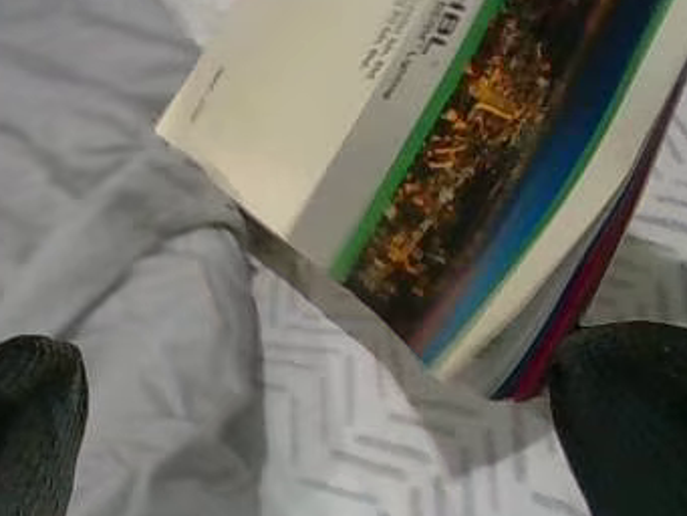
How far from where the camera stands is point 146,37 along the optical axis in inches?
22.48

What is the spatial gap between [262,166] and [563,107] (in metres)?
0.17

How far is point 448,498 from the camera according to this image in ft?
1.16

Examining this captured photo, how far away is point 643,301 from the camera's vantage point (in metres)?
0.41

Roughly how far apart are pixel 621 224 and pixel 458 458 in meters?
0.13

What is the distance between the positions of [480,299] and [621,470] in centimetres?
24.3

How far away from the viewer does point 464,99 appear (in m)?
0.34

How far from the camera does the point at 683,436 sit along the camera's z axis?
0.08m

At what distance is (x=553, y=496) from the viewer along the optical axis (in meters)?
0.35

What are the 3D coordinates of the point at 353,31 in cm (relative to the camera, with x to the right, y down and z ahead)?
(0.4, -10.9, 39.8)

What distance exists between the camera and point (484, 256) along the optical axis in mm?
330

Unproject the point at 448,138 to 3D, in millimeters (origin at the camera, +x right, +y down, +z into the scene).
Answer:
(43, -50, 348)

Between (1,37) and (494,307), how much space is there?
1.458 ft

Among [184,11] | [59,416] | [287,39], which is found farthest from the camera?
[184,11]

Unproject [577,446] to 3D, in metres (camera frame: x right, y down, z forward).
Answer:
(0.028, 0.023, 0.099)

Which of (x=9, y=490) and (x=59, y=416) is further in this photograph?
(x=59, y=416)

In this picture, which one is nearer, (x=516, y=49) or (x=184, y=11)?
(x=516, y=49)

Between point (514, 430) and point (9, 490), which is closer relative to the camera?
point (9, 490)

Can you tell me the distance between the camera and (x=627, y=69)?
11.68 inches

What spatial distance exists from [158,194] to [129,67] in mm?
190

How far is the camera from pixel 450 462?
363mm

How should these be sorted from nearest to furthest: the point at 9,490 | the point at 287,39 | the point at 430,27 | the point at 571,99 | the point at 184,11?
the point at 9,490 → the point at 571,99 → the point at 430,27 → the point at 287,39 → the point at 184,11

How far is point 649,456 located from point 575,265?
23.4 centimetres
